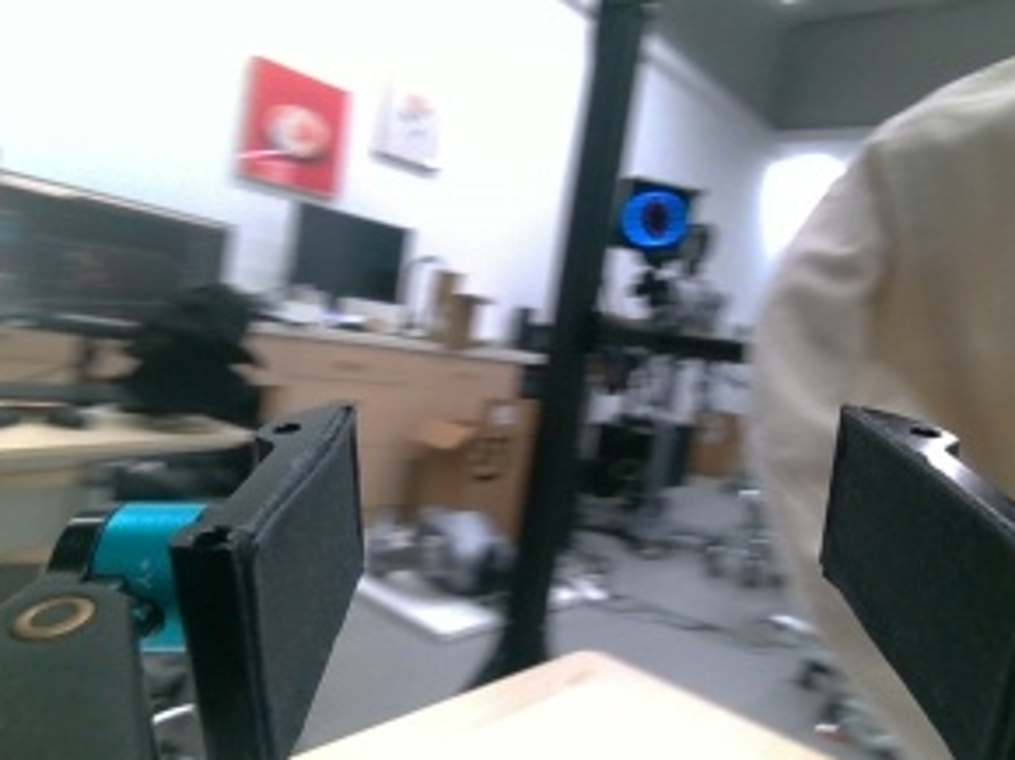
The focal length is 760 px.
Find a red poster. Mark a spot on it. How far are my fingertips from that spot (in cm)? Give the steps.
Where the fingertips would meet: pixel (586, 469), depth: about 11.4 cm
Red poster: pixel (295, 106), depth: about 327.4 cm
Forward = object depth - fingertip depth = 327.4 - 11.4 = 316.0 cm
Right of the fingertips: about -98.7 cm
Down from the fingertips: about -135.9 cm
Distance = sqrt(forward^2 + right^2 + down^2) = sqrt(316.0^2 + (-98.7)^2 + (-135.9)^2) = 357.9 cm
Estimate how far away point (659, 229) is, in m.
1.339
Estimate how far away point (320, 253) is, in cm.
336.5
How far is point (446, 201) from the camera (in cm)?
391.5
